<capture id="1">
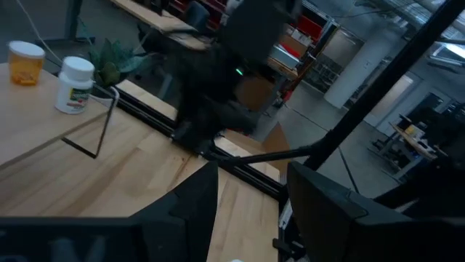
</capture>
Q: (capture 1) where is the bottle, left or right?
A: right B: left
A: B
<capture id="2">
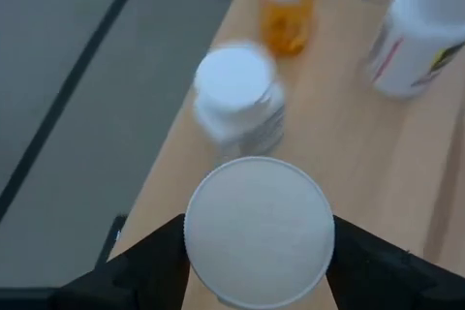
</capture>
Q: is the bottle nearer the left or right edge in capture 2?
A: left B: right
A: B
